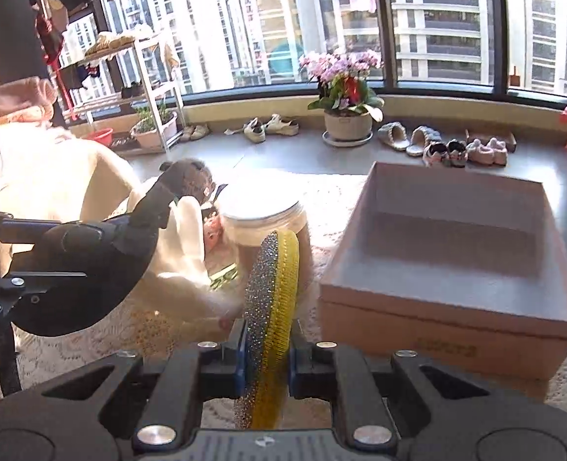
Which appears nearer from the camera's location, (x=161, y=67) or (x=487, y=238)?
(x=487, y=238)

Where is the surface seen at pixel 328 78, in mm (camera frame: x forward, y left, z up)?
(1713, -233, 759)

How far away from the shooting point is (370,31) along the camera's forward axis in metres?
1.882

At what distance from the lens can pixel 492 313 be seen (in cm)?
20.0

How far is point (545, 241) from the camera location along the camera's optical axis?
283 millimetres

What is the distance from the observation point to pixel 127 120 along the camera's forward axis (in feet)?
8.064

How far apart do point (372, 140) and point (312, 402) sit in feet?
5.879

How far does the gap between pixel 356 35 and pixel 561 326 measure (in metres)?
2.144

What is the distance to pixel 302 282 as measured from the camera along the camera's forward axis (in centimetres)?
32.7

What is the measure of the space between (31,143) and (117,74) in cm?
231.6

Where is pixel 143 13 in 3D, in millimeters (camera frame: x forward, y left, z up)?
(2160, 987, 1574)

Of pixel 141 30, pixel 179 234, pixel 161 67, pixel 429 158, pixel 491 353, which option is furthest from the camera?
pixel 161 67

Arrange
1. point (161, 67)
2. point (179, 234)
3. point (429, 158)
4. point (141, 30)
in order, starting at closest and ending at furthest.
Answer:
point (179, 234)
point (429, 158)
point (141, 30)
point (161, 67)

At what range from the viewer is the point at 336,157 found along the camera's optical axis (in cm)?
178.8

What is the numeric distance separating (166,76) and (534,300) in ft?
7.916

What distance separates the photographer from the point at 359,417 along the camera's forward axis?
6.0 centimetres

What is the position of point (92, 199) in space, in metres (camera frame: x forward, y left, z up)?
(0.486, 0.280, 0.048)

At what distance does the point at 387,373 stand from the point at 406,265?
27.9cm

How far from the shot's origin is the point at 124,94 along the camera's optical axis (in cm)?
208.4

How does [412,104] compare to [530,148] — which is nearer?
[530,148]

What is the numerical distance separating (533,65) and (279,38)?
1592 mm

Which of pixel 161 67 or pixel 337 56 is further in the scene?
pixel 161 67

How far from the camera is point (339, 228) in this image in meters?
0.409
